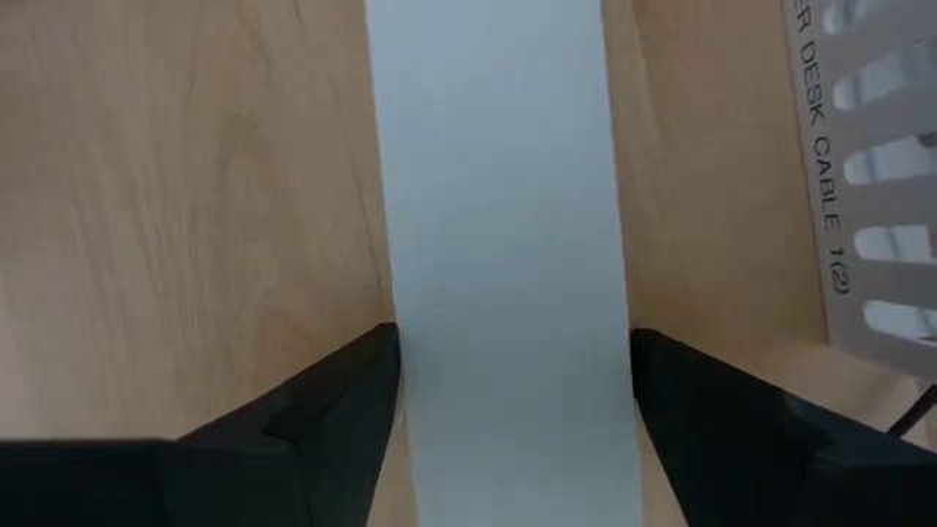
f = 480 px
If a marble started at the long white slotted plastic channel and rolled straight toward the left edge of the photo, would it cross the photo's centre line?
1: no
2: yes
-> 2
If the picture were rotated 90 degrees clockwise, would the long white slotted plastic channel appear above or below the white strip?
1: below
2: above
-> 1
